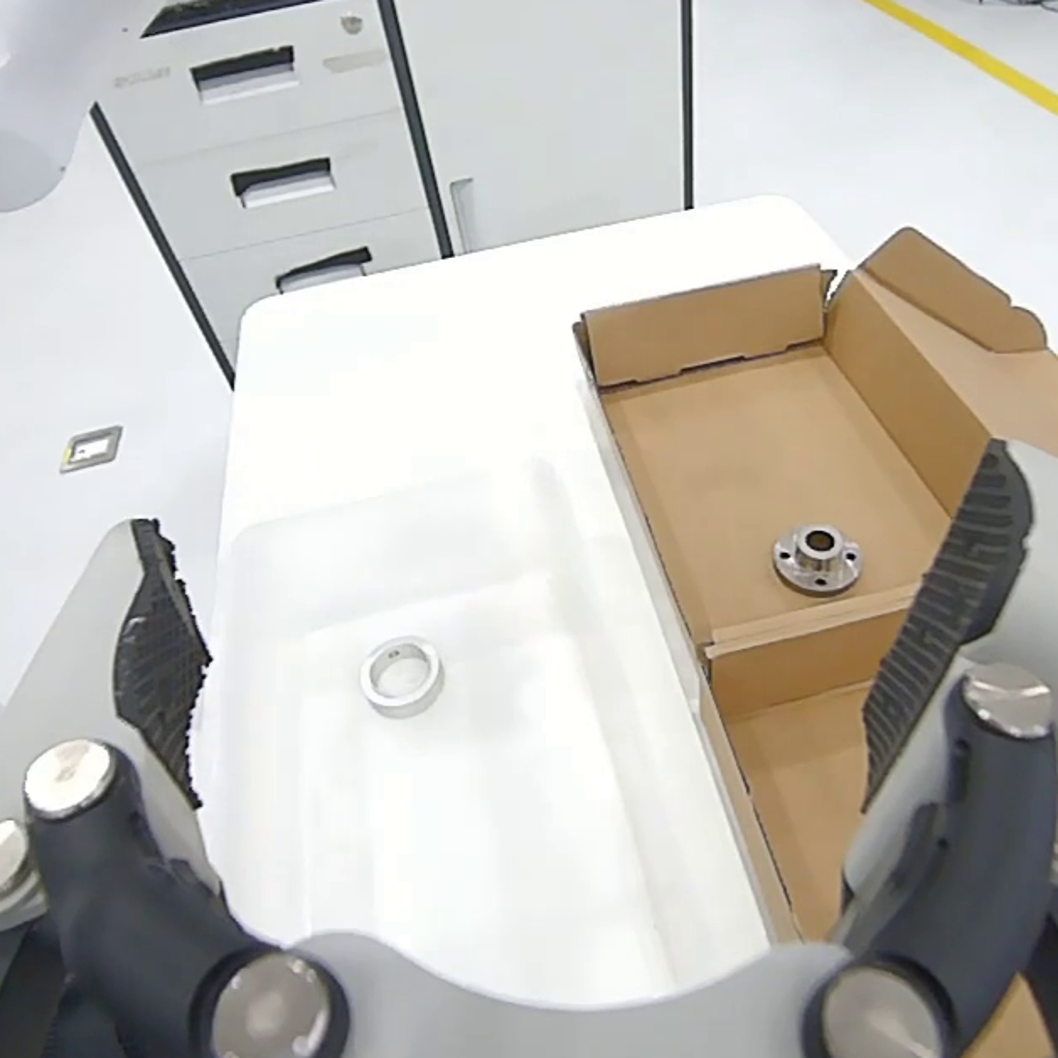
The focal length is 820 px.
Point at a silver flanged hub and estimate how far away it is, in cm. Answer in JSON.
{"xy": [817, 561], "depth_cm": 51.9}
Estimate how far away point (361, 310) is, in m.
0.807
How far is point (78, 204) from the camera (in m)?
2.646
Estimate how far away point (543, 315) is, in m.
0.764
